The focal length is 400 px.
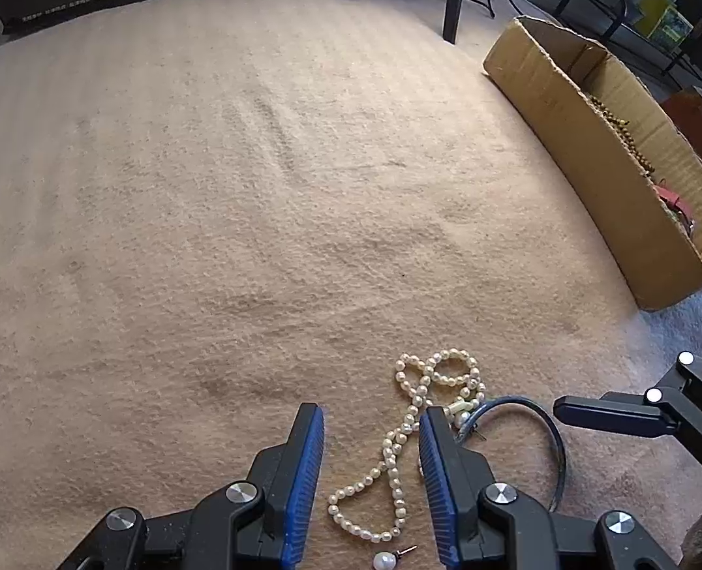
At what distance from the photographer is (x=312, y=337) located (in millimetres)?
165

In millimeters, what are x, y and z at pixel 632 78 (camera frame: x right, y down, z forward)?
(292, -227, 306)

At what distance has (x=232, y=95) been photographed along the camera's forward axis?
21.9 centimetres

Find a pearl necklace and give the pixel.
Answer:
(406, 435)

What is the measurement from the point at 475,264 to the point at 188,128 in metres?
0.17

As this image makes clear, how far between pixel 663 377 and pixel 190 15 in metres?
0.40

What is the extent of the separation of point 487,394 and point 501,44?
28.4cm

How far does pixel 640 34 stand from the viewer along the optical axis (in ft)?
4.46

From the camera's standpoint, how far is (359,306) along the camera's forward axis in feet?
0.58

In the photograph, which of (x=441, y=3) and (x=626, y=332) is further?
(x=441, y=3)

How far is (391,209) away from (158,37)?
22.6 cm

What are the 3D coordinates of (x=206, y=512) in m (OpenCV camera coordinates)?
(-0.030, 0.045, 0.068)

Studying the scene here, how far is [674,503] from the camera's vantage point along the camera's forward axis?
0.558ft

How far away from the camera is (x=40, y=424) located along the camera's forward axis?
11.8 cm

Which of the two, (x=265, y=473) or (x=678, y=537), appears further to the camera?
(x=678, y=537)

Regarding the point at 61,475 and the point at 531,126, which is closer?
the point at 61,475

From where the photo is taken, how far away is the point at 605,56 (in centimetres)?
32.0

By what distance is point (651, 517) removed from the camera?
16.2 cm
